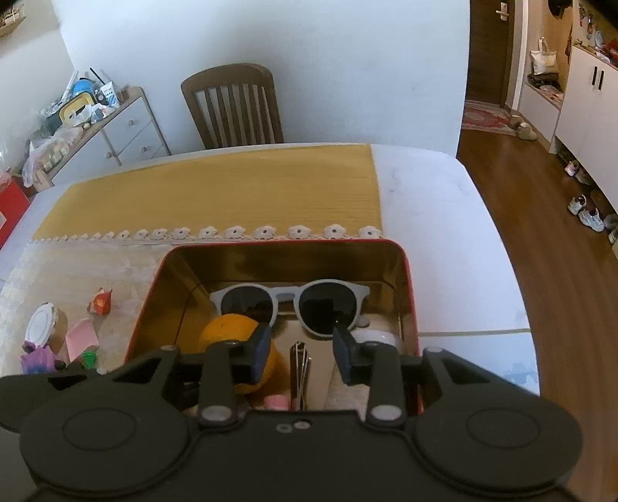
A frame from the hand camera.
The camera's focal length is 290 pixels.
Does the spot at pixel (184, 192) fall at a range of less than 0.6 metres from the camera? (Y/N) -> Y
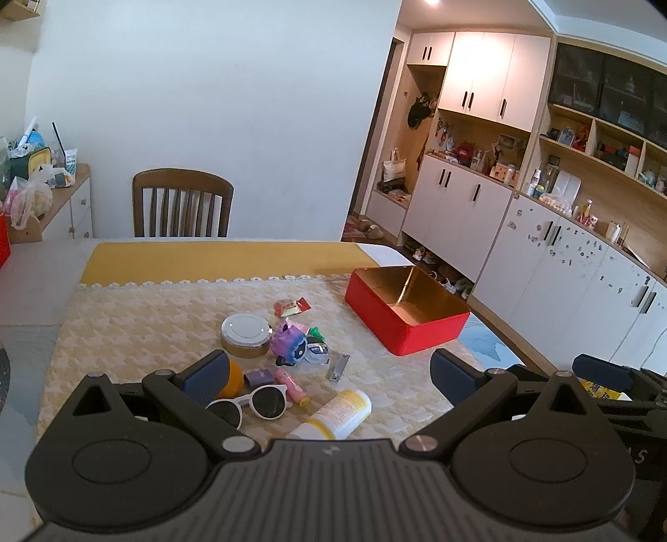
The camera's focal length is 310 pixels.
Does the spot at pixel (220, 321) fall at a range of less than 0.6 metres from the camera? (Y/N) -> Y
